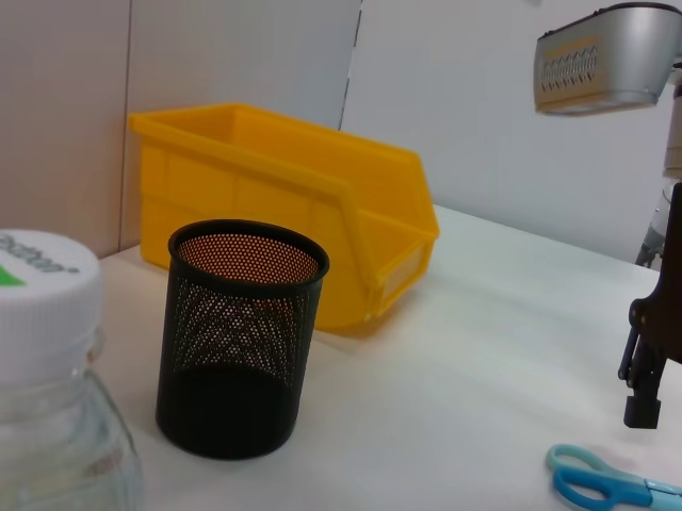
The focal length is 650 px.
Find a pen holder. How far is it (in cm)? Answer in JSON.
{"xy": [226, 343], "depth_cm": 31.4}
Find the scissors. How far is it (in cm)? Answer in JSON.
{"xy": [579, 467], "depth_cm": 37.9}
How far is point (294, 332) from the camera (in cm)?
32.4
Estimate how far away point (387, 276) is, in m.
0.450
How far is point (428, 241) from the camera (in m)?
0.529
